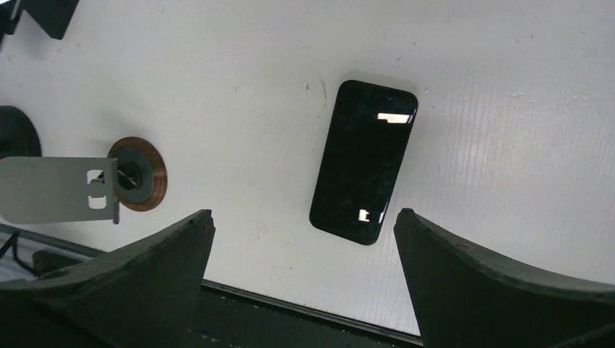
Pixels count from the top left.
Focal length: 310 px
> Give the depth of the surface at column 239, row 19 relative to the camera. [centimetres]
31.2 centimeters.
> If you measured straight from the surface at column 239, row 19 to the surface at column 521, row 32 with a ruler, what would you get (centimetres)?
24.8 centimeters.
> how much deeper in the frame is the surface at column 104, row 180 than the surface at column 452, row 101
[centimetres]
6.1 centimeters.
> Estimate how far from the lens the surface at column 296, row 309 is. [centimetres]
35.2 centimeters.
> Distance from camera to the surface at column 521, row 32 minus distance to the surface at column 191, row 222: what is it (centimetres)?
11.9 centimeters.
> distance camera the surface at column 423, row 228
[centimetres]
11.4 centimeters.
